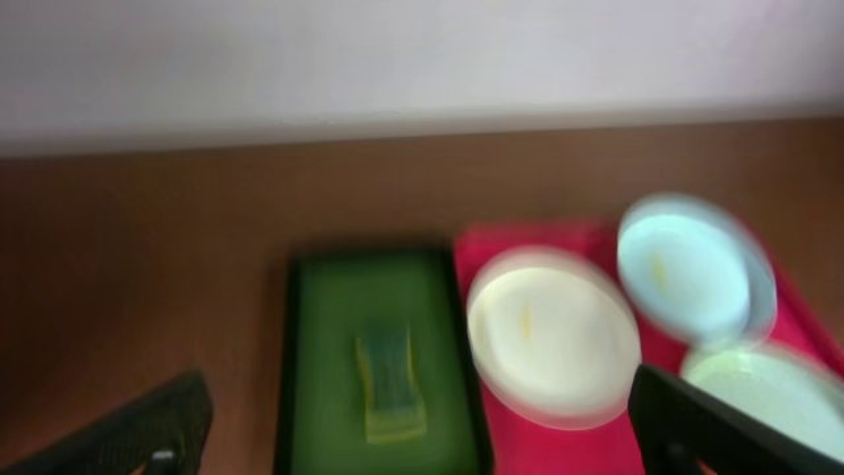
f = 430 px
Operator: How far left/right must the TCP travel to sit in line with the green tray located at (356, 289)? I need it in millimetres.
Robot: Roughly 77 mm to the left for the green tray located at (356, 289).
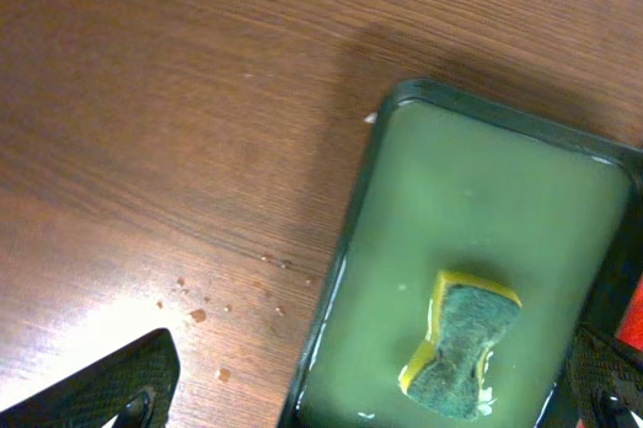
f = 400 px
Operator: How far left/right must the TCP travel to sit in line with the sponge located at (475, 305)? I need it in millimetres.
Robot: Roughly 65 mm to the right for the sponge located at (475, 305).
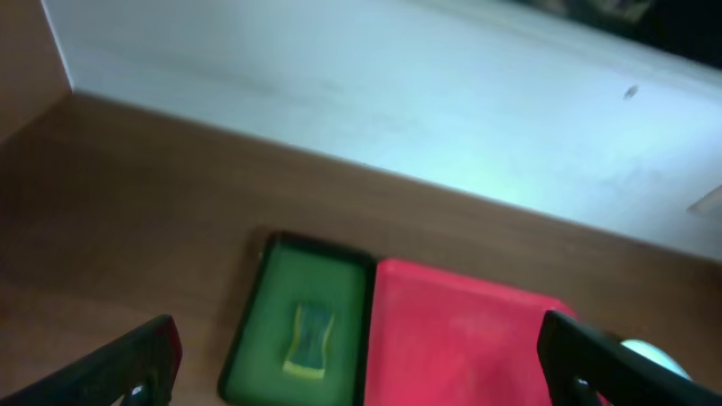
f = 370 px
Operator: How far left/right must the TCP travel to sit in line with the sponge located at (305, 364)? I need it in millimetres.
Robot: Roughly 78 mm to the left for the sponge located at (305, 364).
